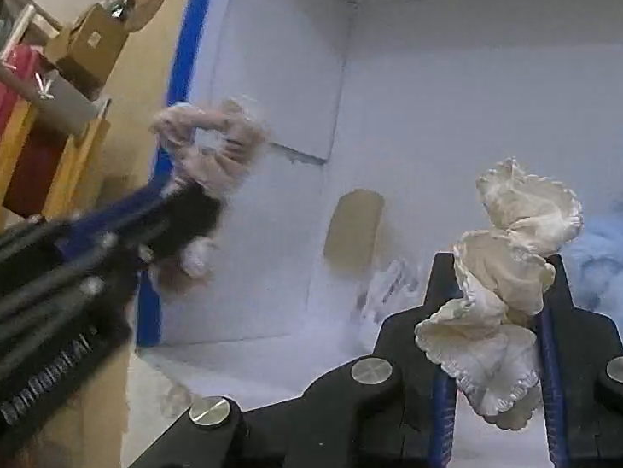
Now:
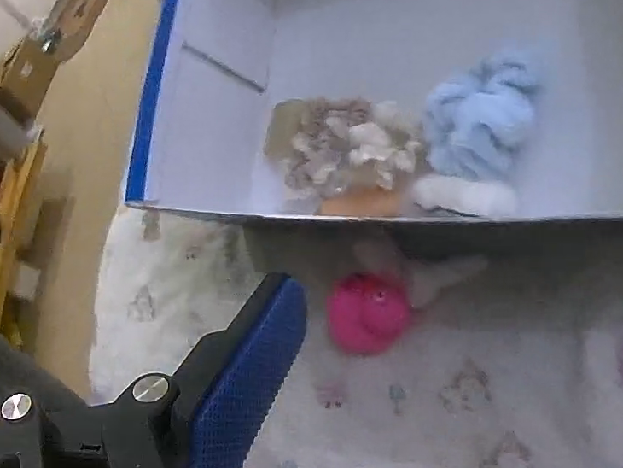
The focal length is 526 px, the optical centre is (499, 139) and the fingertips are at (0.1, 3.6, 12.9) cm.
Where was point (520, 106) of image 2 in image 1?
out of view
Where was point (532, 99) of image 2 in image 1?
out of view
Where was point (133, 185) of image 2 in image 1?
[145, 322]
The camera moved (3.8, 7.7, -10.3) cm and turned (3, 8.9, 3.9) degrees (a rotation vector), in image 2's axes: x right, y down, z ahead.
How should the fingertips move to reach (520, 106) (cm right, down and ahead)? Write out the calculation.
Same point in image 1: out of view, so can't triangulate
Depth ≈ 28.5 cm
Right of the camera = (x − centre x) × depth / focal length = (520 − 499) × 28.5 / 526 = 1.1 cm
Down from the camera = (y − centre y) × depth / focal length = (106 − 139) × 28.5 / 526 = -1.8 cm
From the fingertips = (right, down, depth) − fingertips = (1.1, -1.8, 28.5) − (0.1, 3.6, 12.9) = (1.0, -5.4, 15.6) cm
Between the fingers? no
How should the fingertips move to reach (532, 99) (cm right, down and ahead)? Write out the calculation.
Same point in image 1: out of view, so can't triangulate
Depth ≈ 29.7 cm
Right of the camera = (x − centre x) × depth / focal length = (532 − 499) × 29.7 / 526 = 1.9 cm
Down from the camera = (y − centre y) × depth / focal length = (99 − 139) × 29.7 / 526 = -2.3 cm
From the fingertips = (right, down, depth) − fingertips = (1.9, -2.3, 29.7) − (0.1, 3.6, 12.9) = (1.8, -5.9, 16.8) cm
Between the fingers? no
